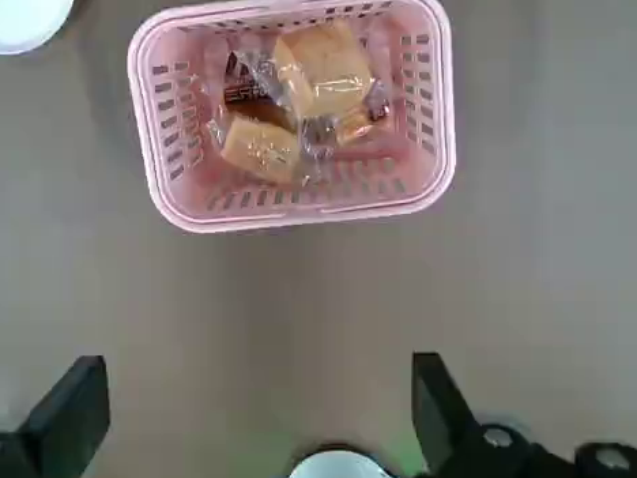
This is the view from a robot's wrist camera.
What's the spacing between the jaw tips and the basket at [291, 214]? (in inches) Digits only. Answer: 12.7
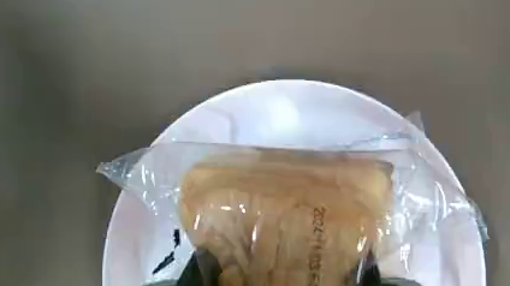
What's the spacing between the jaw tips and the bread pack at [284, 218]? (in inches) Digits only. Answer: 0.5
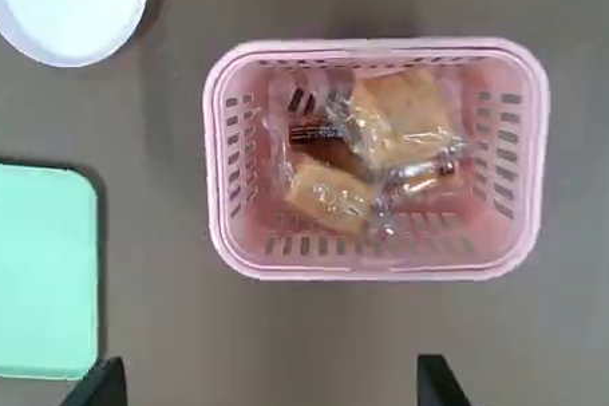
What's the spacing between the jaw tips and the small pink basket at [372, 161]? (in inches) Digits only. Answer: 12.2
